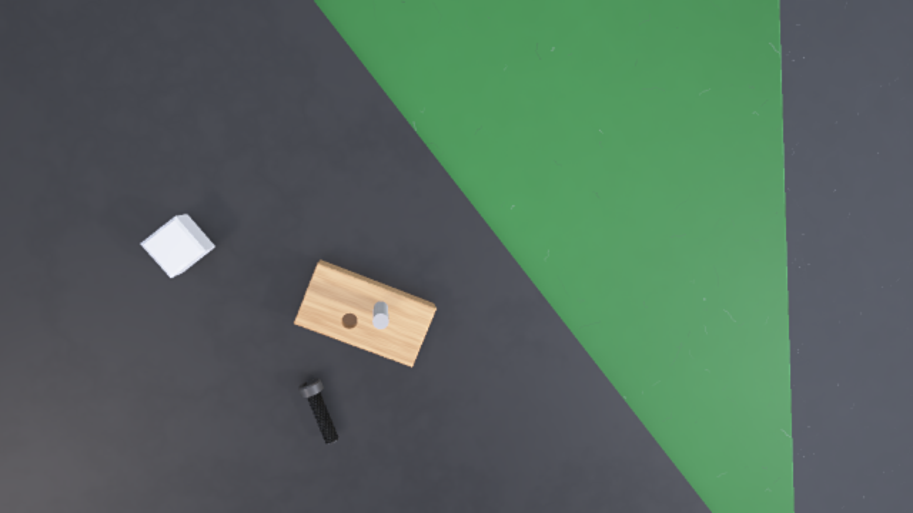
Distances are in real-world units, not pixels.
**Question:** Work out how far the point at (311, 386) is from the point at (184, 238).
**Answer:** 9.8 cm.

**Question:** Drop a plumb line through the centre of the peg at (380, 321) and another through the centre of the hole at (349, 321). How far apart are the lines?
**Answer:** 1.7 cm.

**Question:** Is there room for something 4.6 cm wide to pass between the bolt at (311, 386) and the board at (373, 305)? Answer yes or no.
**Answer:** No.

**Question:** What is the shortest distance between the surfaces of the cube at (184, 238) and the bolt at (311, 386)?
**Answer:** 8.4 cm.

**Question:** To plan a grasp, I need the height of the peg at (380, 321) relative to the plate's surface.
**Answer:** 3.1 cm.

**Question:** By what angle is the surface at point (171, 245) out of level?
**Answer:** 0 deg.

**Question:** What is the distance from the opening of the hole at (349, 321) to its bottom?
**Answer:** 0.8 cm.

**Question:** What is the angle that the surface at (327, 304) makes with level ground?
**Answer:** 0 deg.

